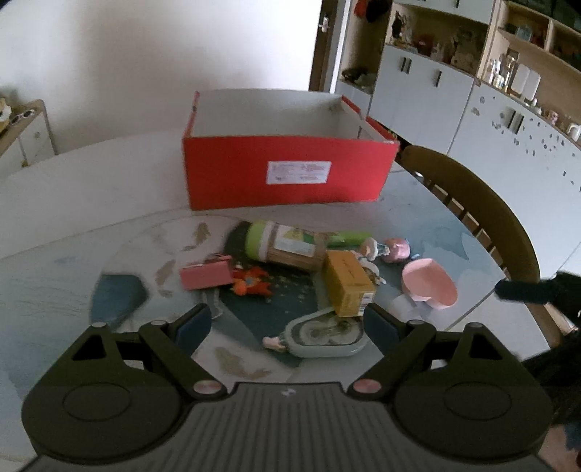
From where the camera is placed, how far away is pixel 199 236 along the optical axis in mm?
304

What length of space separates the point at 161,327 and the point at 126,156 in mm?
456

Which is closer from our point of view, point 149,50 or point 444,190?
point 444,190

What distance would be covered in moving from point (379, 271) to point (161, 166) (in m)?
0.363

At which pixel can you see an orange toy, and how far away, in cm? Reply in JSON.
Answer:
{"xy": [252, 283], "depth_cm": 25.1}

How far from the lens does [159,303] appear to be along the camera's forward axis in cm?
23.5

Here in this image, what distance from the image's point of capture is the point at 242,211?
1.128ft

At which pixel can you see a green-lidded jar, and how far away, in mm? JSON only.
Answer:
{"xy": [287, 247], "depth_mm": 258}

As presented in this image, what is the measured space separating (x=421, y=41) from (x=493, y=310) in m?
2.537

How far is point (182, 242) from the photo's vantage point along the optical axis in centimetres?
29.4

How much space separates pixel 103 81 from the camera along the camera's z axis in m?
0.766

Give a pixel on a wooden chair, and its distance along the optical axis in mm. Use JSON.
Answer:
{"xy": [472, 203], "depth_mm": 478}

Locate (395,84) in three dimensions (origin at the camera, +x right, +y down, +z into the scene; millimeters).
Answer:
(928, -1336, 1921)

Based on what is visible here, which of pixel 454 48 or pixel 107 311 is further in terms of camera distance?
pixel 454 48

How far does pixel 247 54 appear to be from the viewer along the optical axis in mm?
970

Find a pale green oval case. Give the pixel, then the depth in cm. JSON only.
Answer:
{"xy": [327, 334], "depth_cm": 22.1}

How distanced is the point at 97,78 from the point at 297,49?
0.893 m

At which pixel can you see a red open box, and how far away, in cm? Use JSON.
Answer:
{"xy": [291, 174], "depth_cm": 32.4}

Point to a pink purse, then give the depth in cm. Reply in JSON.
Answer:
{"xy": [205, 277], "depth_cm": 24.2}

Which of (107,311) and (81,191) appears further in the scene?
(81,191)

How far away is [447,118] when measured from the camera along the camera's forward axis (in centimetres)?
160.1

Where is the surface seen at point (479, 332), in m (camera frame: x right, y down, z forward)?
(0.065, 0.031, 0.071)

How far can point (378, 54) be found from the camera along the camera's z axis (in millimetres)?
2248
